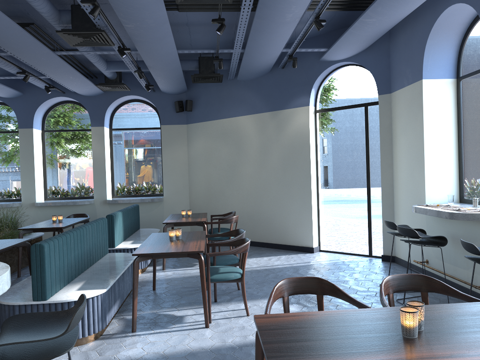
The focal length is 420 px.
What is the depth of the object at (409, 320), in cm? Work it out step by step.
Edge pixels: (408, 306), (408, 338)
True size ~ 14.1 cm
Size in the image = 338 - 306 = 32 px
Distance = focal length * true size / size in the image = 420 * 14.1 / 32 = 185.1 cm
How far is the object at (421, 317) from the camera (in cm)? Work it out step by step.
Edge pixels: (419, 301), (419, 331)
True size ~ 13.9 cm
Size in the image = 331 - 301 = 30 px
Distance = focal length * true size / size in the image = 420 * 13.9 / 30 = 194.6 cm
